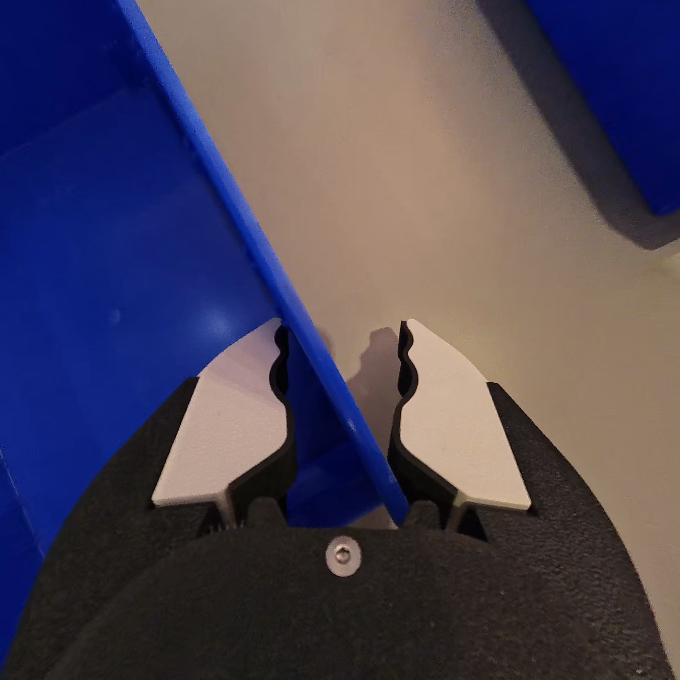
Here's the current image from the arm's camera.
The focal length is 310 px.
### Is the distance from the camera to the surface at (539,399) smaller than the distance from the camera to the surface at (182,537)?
Nope.

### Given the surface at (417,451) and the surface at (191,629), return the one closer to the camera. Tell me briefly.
Looks like the surface at (191,629).

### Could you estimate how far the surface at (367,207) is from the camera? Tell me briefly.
Around 185 millimetres.

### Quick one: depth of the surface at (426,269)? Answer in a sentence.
The camera is 179 millimetres from the surface at (426,269).

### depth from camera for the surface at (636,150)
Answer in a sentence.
It's about 165 millimetres away.

